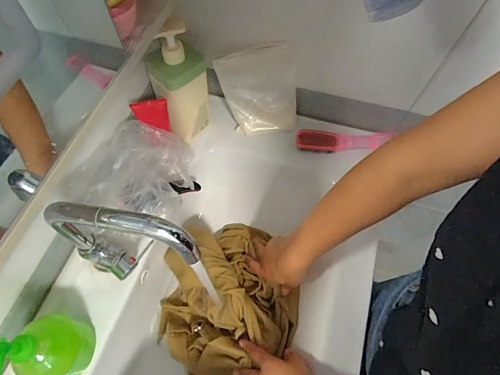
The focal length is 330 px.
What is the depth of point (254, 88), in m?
0.58
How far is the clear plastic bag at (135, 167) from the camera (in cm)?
55.1
